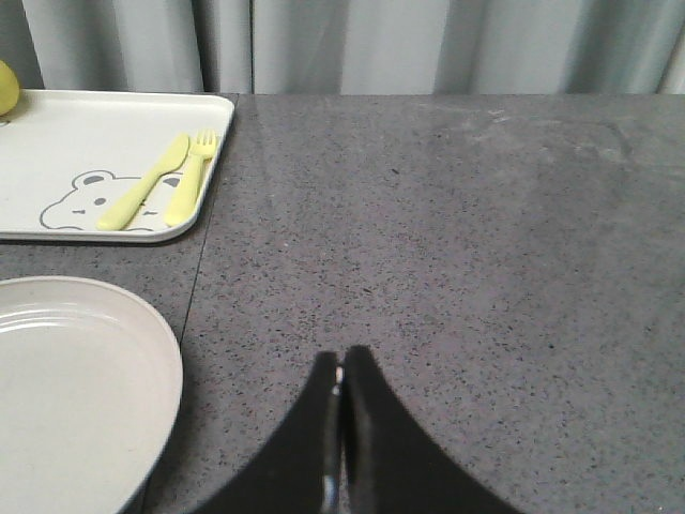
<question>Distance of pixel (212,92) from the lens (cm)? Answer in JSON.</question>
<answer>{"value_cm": 66.5}</answer>
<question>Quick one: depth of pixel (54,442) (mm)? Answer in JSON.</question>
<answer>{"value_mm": 280}</answer>
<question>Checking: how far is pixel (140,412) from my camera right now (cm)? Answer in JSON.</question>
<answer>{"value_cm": 29.2}</answer>
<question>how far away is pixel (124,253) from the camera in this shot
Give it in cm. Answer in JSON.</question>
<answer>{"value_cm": 40.3}</answer>
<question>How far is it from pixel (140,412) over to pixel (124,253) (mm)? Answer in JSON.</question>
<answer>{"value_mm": 151}</answer>
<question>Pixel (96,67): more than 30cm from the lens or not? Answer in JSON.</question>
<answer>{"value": true}</answer>
